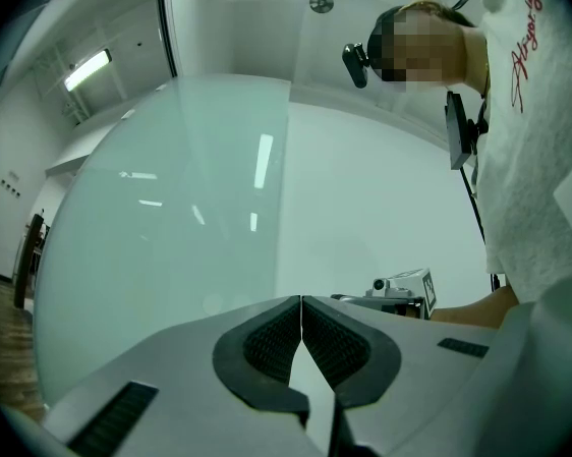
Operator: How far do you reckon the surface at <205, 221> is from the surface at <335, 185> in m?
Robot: 0.62
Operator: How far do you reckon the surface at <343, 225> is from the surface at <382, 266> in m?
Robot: 0.25
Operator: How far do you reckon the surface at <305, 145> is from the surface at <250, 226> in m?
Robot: 0.58
